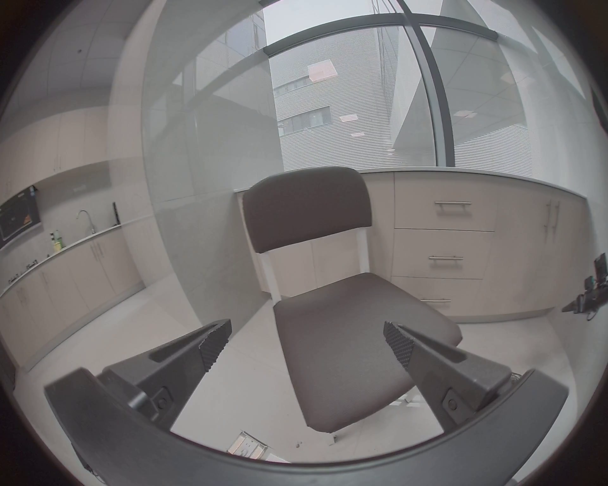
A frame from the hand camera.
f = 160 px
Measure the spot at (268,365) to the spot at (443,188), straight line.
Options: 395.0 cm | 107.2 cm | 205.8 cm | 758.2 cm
107.2 cm
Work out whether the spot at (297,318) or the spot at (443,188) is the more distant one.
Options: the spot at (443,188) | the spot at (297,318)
the spot at (443,188)
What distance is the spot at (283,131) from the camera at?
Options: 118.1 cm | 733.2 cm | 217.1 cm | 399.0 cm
118.1 cm
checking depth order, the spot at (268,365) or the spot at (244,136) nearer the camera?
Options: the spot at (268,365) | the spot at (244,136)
the spot at (268,365)
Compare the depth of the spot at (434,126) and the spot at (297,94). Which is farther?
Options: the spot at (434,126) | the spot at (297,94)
the spot at (297,94)
